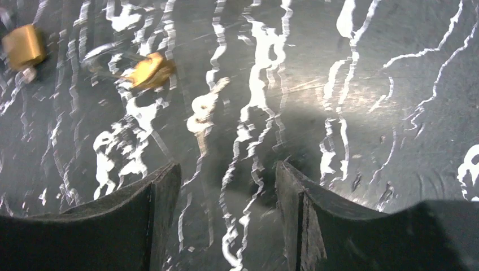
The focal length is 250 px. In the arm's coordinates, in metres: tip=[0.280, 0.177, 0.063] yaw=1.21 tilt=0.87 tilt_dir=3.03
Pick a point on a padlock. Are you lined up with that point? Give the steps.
Padlock: pixel (153, 69)
Spot straight below the gripper: (245, 158)
Error right in the picture ≈ -0.062 m
Error up in the picture ≈ 0.068 m
Picture right, in the arm's axes = (cos(yaw), sin(yaw)) = (cos(1.21), sin(1.21)) = (0.353, 0.936)
Picture up, in the arm's axes = (-sin(yaw), cos(yaw)) = (-0.936, 0.353)
Move = error right × picture right + error up × picture up = -0.062 × (0.353, 0.936) + 0.068 × (-0.936, 0.353) = (-0.086, -0.034) m
New position = tip + move = (0.280, 0.177) + (-0.086, -0.034) = (0.194, 0.143) m
Length of the move = √((-0.086)² + (-0.034)²) = 0.092 m
Lined up (within 0.02 m)? 0.092 ≥ 0.02, so no
